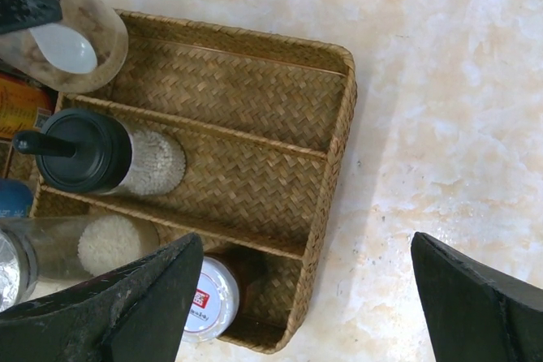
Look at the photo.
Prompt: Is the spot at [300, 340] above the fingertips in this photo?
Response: no

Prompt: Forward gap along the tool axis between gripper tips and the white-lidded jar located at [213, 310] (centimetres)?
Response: 1.6 centimetres

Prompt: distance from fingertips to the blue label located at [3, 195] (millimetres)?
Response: 311 millimetres

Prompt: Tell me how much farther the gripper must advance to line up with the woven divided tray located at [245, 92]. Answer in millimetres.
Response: 222 millimetres

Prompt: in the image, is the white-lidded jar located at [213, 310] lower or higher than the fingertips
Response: lower

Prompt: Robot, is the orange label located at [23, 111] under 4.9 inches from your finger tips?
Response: no

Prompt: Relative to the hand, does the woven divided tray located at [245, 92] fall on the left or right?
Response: left

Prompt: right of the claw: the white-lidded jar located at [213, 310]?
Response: no

